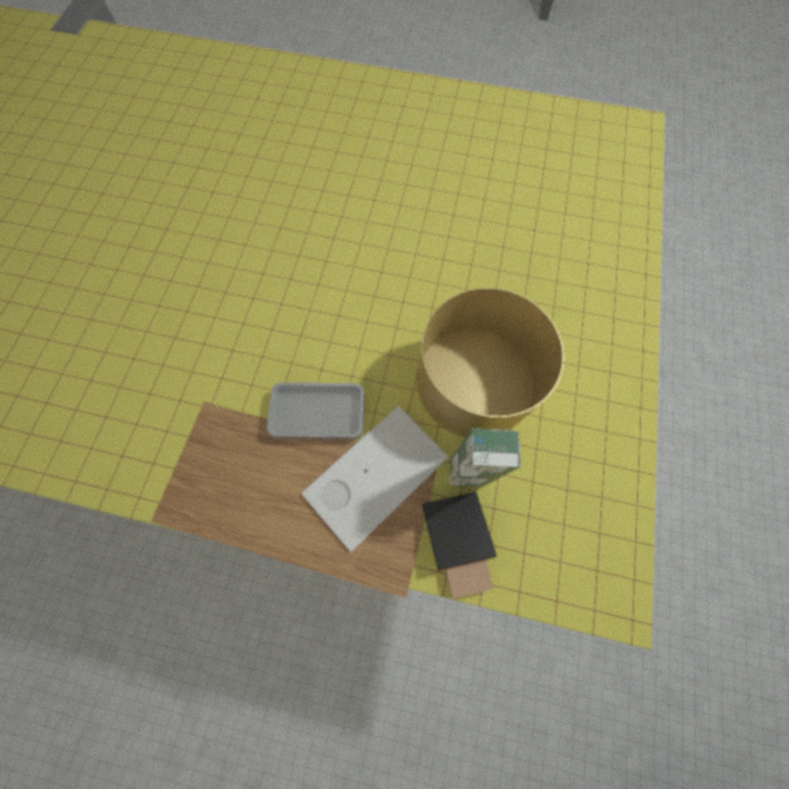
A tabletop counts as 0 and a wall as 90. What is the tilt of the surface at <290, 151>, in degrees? 0°
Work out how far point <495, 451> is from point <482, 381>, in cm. 26 centimetres
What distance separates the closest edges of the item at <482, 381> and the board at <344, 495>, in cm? 3 centimetres
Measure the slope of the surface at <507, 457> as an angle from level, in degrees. 0°
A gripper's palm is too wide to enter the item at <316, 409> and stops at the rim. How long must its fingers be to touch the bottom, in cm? 2 centimetres
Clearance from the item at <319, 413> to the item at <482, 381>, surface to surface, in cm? 9 centimetres
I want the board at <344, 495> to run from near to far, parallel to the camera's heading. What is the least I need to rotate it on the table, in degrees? 46°
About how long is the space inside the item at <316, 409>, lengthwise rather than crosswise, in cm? 15 centimetres
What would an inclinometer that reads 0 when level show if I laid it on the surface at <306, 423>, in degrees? 0°
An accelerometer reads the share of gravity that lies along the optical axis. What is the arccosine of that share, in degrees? 19°
